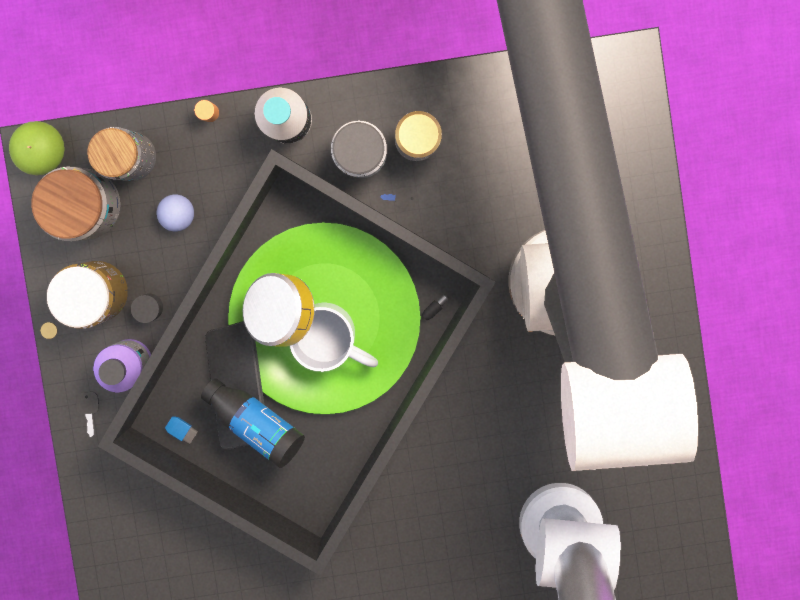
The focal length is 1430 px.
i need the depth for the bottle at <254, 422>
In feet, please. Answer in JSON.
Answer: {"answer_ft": 5.5}
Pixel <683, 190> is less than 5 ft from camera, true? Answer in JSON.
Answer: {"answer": false}
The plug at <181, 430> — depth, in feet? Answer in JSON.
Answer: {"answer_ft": 5.8}
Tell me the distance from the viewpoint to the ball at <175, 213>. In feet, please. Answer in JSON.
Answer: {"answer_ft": 5.7}
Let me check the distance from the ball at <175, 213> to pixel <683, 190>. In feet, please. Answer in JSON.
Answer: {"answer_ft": 4.1}
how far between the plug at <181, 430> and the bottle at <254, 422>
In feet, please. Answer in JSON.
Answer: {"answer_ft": 0.5}
